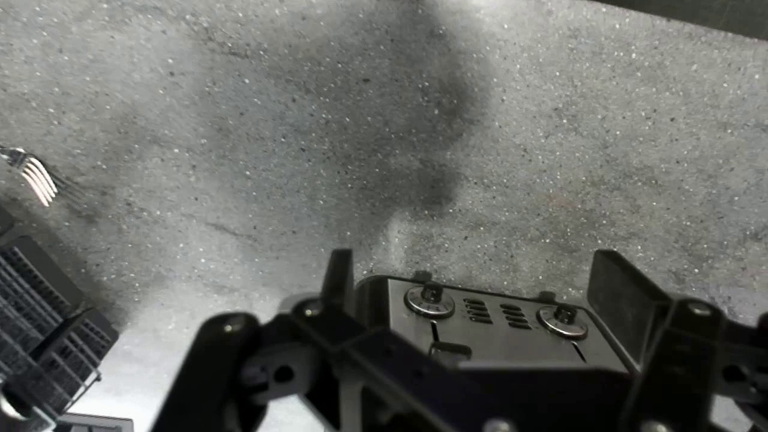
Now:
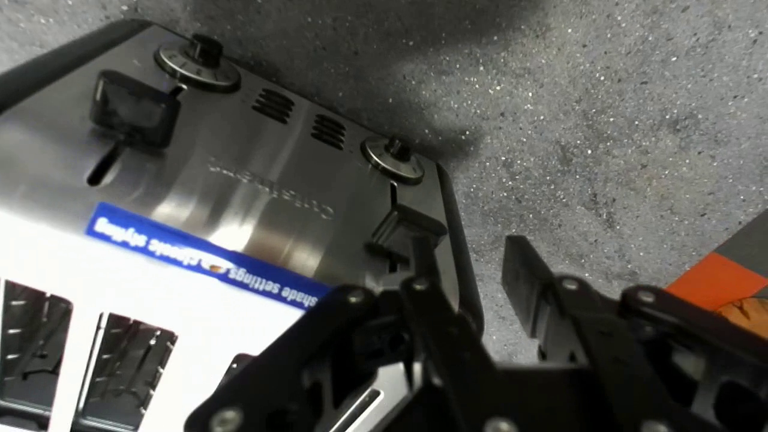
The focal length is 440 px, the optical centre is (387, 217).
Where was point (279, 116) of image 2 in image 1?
[486, 319]
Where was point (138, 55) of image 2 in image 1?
[400, 309]
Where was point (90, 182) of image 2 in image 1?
hidden
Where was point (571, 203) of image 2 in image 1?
hidden
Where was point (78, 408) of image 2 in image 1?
out of view
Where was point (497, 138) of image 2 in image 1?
hidden
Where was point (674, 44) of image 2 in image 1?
[733, 190]
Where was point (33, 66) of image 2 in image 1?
hidden
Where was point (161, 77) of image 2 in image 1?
[420, 320]
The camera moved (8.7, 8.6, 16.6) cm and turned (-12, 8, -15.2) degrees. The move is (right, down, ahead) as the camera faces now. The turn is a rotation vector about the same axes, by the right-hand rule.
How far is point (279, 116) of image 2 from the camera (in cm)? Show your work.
Same point in image 1: (486, 319)
Lens distortion: small
Without the rotation = (486, 319) rotated by (12, -8, 15.2) degrees = (405, 238)
Disparity in x = 405 - 279 = 126 px
Pixels from centre = 405 - 387 = 18 px
Depth = (focal length · move right - pixels from centre · move ahead) / disparity = (440 · 8.7 - 18 · 16.6) / 126 = (3828 - 298.8) / 126 = 3529.2 / 126 = 28.0 cm
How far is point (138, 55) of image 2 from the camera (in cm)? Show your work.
Same point in image 1: (400, 309)
Lens distortion: small
Without the rotation = (400, 309) rotated by (12, -8, 15.2) degrees = (327, 209)
Disparity in x = 327 - 138 = 189 px
Pixels from centre = 327 - 387 = -60 px
Depth = (focal length · move right - pixels from centre · move ahead) / disparity = (440 · 8.7 - (-60) · 16.6) / 189 = (3828 - (-996)) / 189 = 4824 / 189 = 25.5 cm
